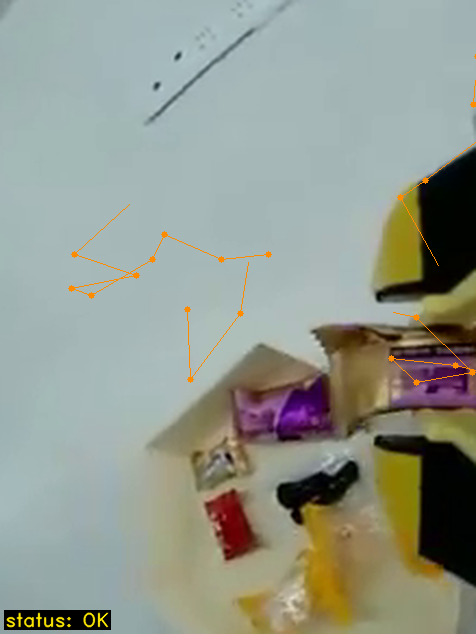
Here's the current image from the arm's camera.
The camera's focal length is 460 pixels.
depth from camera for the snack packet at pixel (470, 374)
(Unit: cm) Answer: 10.8cm
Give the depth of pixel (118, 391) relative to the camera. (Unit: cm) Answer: 35.7cm
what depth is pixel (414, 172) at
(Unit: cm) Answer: 24.1cm
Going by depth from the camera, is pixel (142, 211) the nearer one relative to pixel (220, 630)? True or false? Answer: false
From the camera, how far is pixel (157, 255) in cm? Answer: 34.8cm
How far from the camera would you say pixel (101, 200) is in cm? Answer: 39.8cm
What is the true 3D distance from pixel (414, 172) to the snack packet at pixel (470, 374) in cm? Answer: 16.9cm
